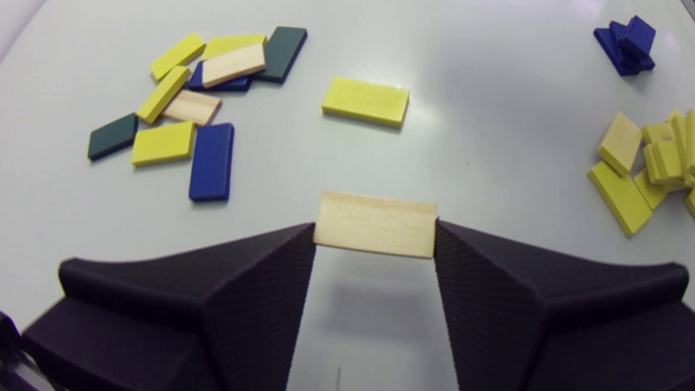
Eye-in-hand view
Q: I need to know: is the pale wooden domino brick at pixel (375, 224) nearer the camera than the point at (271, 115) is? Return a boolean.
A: true
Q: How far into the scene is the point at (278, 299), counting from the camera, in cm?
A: The depth is 9.8 centimeters.
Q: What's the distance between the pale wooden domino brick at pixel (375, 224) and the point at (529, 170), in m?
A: I'd say 0.081 meters.
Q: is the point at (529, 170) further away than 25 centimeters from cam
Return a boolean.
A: false
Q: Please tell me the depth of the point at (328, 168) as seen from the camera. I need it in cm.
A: Roughly 16.4 centimeters from the viewpoint.
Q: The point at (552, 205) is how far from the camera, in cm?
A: About 14.5 centimeters.
